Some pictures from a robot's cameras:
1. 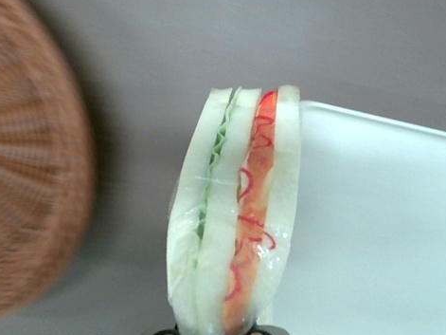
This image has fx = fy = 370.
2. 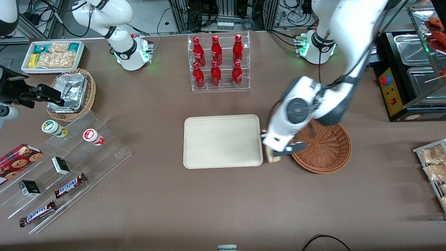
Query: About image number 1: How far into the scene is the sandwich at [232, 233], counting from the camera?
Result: around 0.128 m
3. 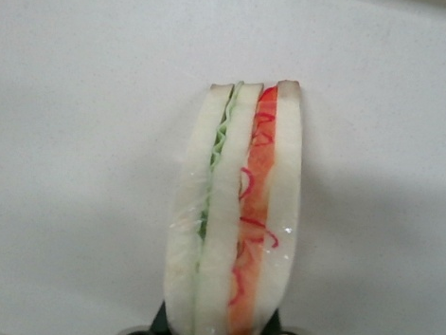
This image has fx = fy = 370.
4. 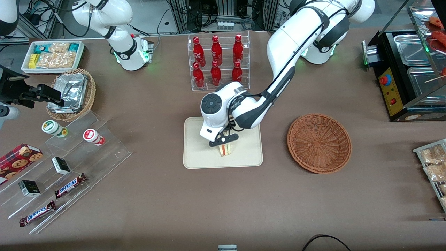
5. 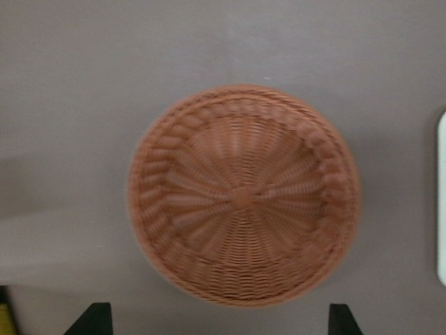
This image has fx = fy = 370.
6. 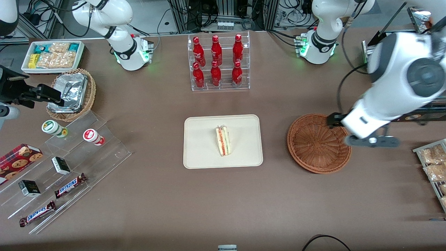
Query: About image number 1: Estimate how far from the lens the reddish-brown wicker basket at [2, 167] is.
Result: around 0.309 m
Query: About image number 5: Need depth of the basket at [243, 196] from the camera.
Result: around 0.502 m
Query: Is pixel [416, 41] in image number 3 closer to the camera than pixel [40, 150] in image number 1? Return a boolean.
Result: true
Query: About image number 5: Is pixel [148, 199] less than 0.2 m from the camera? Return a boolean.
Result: false
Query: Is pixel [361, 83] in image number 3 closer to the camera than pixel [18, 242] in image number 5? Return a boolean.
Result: true
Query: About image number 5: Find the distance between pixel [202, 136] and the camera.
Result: around 0.491 m
